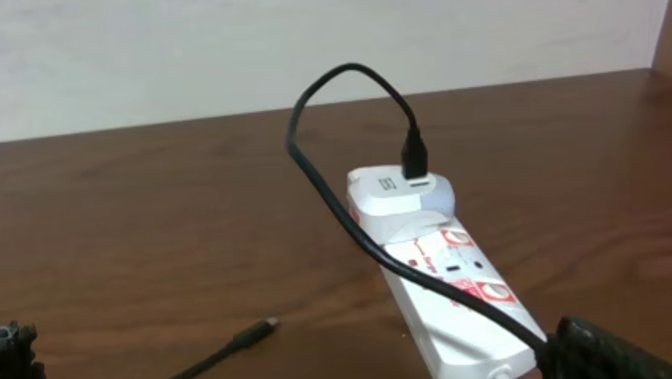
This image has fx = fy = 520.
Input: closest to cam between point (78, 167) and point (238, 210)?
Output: Point (238, 210).
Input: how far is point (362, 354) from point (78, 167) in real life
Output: Around 36.3 centimeters.
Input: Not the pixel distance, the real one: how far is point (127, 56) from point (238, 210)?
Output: Around 23.8 centimeters.
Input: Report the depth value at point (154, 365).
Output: Around 29.3 centimeters.
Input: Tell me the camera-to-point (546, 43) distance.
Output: Around 63.7 centimeters.
